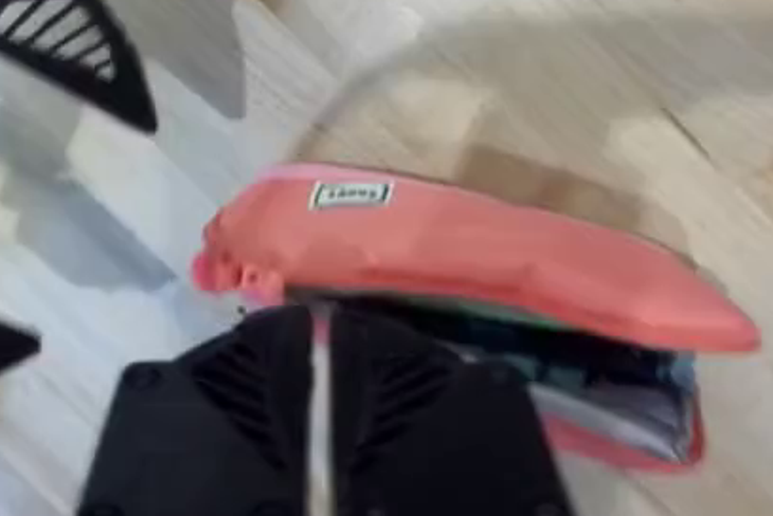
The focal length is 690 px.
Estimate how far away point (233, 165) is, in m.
0.357
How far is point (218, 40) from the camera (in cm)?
33.9
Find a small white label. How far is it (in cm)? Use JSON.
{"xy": [334, 194], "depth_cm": 31.0}
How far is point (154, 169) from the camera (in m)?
0.366
